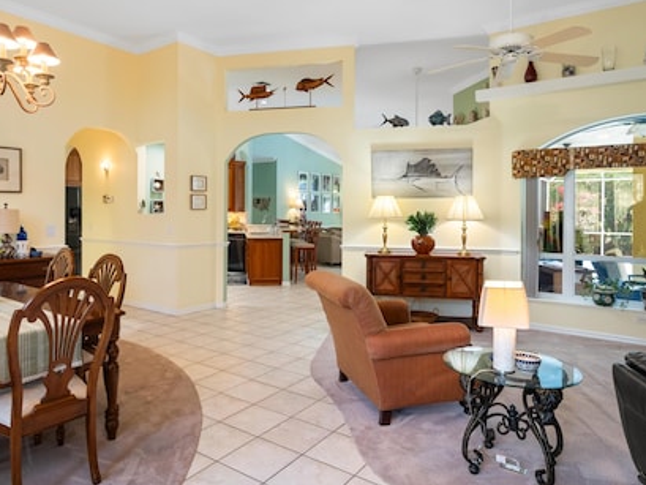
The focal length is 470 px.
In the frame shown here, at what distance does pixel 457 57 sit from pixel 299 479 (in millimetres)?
6301

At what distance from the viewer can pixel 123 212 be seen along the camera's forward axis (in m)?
6.43

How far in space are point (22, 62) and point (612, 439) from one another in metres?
4.45

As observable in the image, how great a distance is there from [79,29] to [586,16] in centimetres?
584

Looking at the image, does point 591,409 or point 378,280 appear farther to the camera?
point 378,280

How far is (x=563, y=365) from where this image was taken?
2844mm

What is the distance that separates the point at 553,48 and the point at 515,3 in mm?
690

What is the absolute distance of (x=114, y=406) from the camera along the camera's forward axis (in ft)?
9.50

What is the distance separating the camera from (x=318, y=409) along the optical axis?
11.1 ft

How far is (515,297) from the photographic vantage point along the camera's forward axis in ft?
8.59

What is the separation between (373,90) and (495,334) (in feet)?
22.2

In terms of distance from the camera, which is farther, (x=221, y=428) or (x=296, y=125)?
(x=296, y=125)

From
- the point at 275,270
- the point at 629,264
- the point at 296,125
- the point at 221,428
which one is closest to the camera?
the point at 221,428

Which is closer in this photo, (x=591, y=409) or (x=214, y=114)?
(x=591, y=409)

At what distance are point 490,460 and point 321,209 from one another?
36.0 ft

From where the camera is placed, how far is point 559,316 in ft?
17.9

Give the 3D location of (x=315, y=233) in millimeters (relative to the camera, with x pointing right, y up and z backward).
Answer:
(-210, 244, -11022)

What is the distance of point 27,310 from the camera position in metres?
2.00

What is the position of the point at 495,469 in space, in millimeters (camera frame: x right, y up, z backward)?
(927, -1227, -2669)

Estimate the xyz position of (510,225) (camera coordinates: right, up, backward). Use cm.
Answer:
(220, 22, -564)

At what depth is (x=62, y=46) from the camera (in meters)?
5.37

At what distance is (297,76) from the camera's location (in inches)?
277

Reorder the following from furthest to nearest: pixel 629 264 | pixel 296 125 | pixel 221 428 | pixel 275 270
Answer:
pixel 275 270 → pixel 296 125 → pixel 629 264 → pixel 221 428
